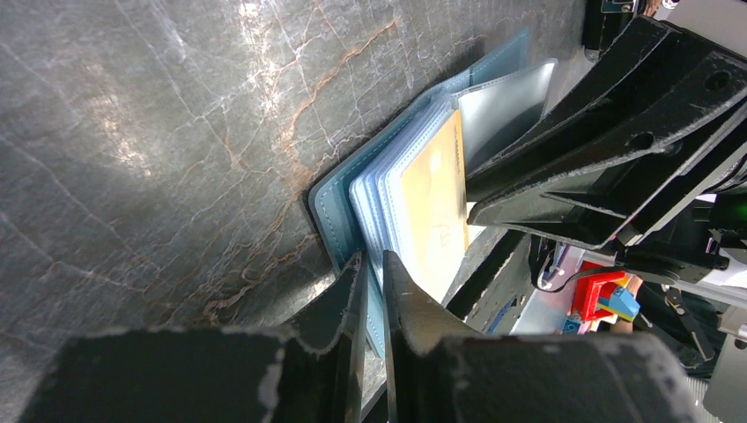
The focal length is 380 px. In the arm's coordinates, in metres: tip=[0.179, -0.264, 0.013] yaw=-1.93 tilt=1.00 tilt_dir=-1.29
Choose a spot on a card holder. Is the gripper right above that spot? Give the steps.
Card holder: at (338, 207)
Spot straight below the gripper: (357, 253)
Gap right in the picture ≈ -0.015 m
Gap up in the picture ≈ 0.024 m
Picture right, in the arm's axes = (cos(yaw), sin(yaw)) = (cos(-1.93), sin(-1.93)) = (-0.352, -0.936)
Picture up, in the arm's axes = (-sin(yaw), cos(yaw)) = (0.936, -0.352)
Move = gap right × picture right + gap up × picture up = -0.015 × (-0.352, -0.936) + 0.024 × (0.936, -0.352) = (0.028, 0.006) m
Target = tip + move = (0.179, -0.264) + (0.028, 0.006) = (0.207, -0.258) m
Length of the move = √(0.028² + 0.006²) = 0.029 m
Lined up (within 0.02 m)? 0.029 ≥ 0.02, so no
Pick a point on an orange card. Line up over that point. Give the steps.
Orange card: at (433, 204)
Spot straight below the gripper: (357, 253)
Gap right in the picture ≈ 0.030 m
Gap up in the picture ≈ 0.018 m
Picture right, in the arm's axes = (cos(yaw), sin(yaw)) = (cos(-1.93), sin(-1.93)) = (-0.352, -0.936)
Picture up, in the arm's axes = (-sin(yaw), cos(yaw)) = (0.936, -0.352)
Move = gap right × picture right + gap up × picture up = 0.030 × (-0.352, -0.936) + 0.018 × (0.936, -0.352) = (0.006, -0.034) m
Target = tip + move = (0.179, -0.264) + (0.006, -0.034) = (0.185, -0.298) m
Length of the move = √(0.006² + (-0.034)²) = 0.035 m
Lined up before the move (within 0.02 m)? 0.035 ≥ 0.02, so no
